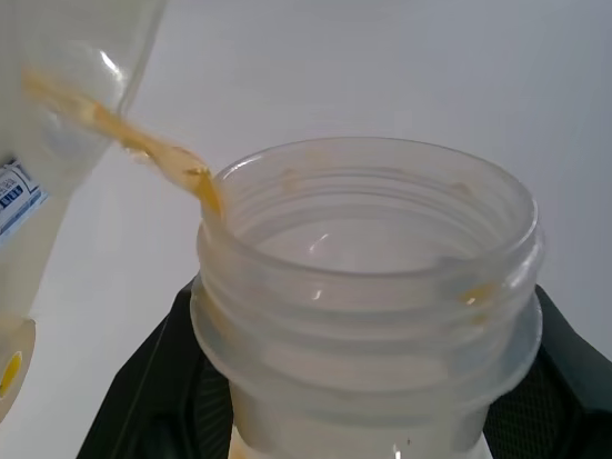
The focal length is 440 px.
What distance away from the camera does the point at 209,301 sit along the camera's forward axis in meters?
0.070

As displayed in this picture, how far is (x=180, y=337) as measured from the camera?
67mm

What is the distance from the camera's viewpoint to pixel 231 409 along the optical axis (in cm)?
7.0

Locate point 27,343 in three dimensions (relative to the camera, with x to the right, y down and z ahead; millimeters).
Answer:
(-289, 119, 444)

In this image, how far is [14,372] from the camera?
0.435 m

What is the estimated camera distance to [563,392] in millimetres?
63

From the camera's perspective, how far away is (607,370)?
65mm

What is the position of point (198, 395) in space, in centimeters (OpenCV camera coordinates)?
(-1.5, 2.3, 6.1)

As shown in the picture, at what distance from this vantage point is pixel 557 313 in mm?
72

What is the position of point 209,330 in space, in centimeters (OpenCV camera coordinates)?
(-1.5, 1.6, 6.8)

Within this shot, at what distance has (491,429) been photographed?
0.249 ft

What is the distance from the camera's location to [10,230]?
0.363 metres
